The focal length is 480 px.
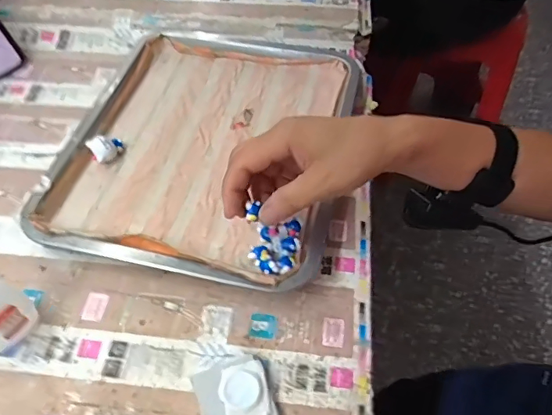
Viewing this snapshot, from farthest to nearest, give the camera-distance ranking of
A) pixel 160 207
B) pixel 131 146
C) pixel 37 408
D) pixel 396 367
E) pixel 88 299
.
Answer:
pixel 396 367 → pixel 131 146 → pixel 160 207 → pixel 88 299 → pixel 37 408

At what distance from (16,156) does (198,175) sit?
18.6 cm

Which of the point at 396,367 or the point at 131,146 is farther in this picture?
the point at 396,367

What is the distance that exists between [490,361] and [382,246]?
1.141 feet

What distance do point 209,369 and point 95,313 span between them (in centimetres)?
10.7

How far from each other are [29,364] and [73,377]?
0.036m

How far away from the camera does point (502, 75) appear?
4.219ft

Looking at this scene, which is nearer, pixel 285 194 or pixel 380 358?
pixel 285 194

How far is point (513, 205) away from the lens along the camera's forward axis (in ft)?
1.342

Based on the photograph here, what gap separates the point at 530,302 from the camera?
3.685ft

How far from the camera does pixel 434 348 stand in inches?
42.10

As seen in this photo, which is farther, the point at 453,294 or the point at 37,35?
the point at 453,294

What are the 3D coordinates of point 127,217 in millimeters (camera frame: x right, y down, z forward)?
(-135, 9, 437)

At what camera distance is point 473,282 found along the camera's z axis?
45.50 inches

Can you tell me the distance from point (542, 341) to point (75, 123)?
41.56 inches

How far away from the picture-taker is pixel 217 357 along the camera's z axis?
0.360 m

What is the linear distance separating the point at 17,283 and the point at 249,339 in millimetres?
200

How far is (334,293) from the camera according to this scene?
392 mm

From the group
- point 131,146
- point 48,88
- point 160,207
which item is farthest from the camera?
point 48,88

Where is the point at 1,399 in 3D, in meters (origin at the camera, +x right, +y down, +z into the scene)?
(-0.196, 0.137, 0.342)

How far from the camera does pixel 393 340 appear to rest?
1.082 m

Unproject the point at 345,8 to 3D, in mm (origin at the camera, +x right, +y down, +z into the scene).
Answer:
(86, -246, 592)

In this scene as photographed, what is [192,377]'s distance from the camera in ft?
1.134
